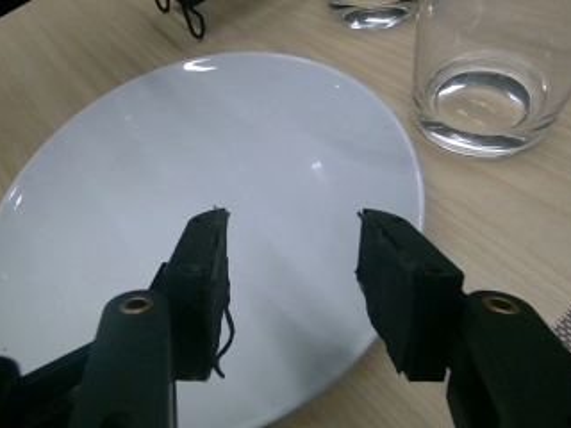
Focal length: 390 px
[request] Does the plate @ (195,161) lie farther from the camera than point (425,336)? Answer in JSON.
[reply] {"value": true}
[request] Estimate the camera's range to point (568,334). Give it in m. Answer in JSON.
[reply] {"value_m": 0.142}
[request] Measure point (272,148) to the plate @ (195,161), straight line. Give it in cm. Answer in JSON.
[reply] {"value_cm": 4.3}
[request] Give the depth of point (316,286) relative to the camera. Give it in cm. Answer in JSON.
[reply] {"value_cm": 15.6}
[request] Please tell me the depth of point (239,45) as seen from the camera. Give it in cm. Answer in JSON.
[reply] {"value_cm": 27.2}
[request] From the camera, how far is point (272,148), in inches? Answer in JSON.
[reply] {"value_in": 8.0}
